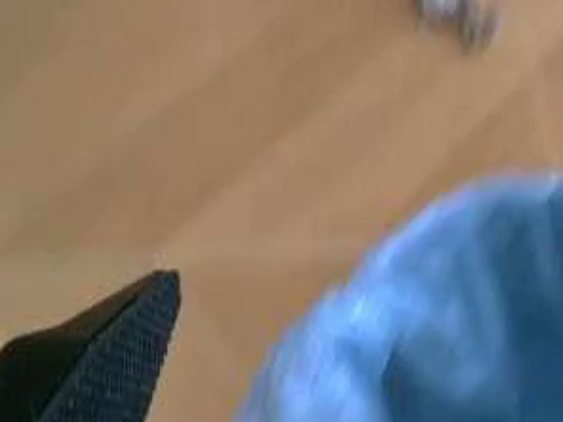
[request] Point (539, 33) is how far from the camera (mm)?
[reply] Approx. 725 millimeters
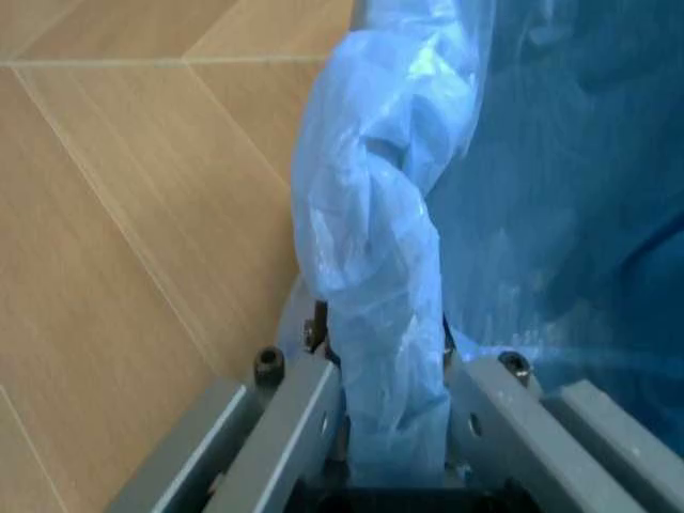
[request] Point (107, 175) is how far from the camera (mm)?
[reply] Approx. 344 millimeters
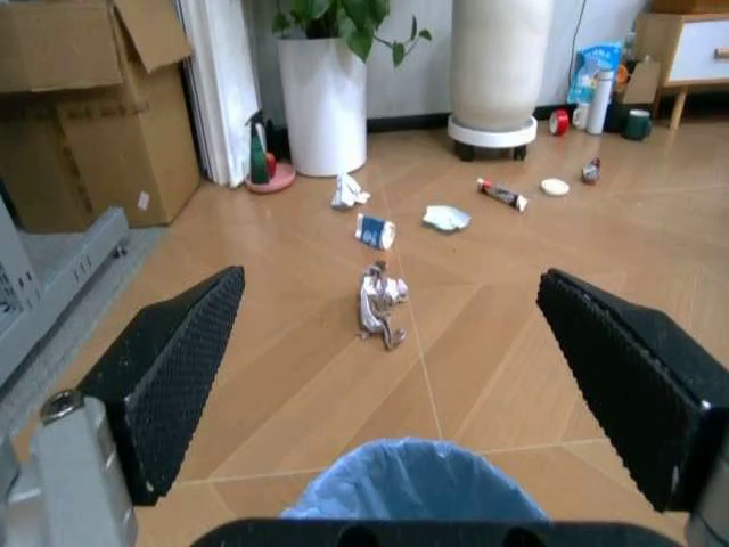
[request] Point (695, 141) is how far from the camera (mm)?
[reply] Approx. 1682 millimeters
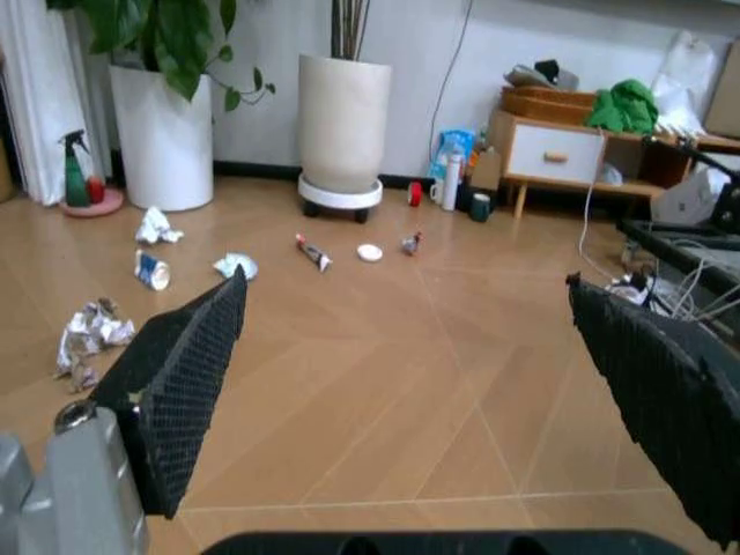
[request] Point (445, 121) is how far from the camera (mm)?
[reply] Approx. 2110 millimeters
